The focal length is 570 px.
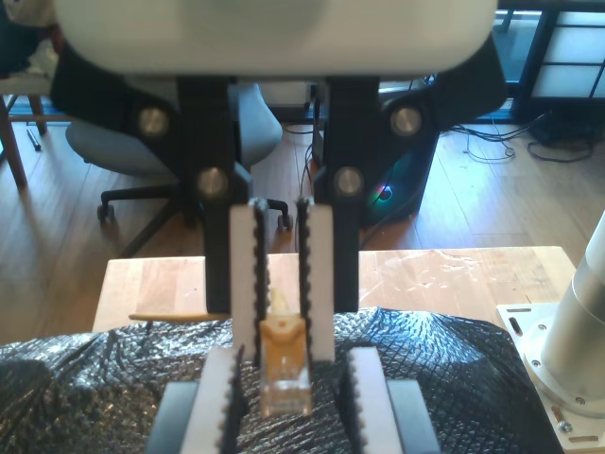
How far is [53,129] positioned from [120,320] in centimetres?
190.4

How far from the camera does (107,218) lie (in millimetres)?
1927

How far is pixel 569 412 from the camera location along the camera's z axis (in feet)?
1.92

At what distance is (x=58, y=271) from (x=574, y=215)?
1.73 m

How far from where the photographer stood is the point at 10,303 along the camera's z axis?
163.7 centimetres

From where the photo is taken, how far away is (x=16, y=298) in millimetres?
1653

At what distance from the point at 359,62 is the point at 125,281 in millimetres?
642

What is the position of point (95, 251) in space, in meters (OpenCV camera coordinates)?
(-0.648, 0.062, 1.809)

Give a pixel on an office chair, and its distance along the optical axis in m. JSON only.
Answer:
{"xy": [118, 153], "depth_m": 1.361}

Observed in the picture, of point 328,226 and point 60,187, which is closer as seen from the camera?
point 328,226

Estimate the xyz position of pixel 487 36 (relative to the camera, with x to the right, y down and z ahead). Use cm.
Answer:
(3.6, -3.8, 11.3)

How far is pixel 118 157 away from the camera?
1.36 m

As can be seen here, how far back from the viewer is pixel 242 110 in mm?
1505

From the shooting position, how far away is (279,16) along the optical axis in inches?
4.19

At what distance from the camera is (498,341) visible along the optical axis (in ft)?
1.85

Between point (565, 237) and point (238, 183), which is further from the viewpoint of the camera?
point (565, 237)

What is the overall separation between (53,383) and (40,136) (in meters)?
2.01

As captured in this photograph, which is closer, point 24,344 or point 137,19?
point 137,19
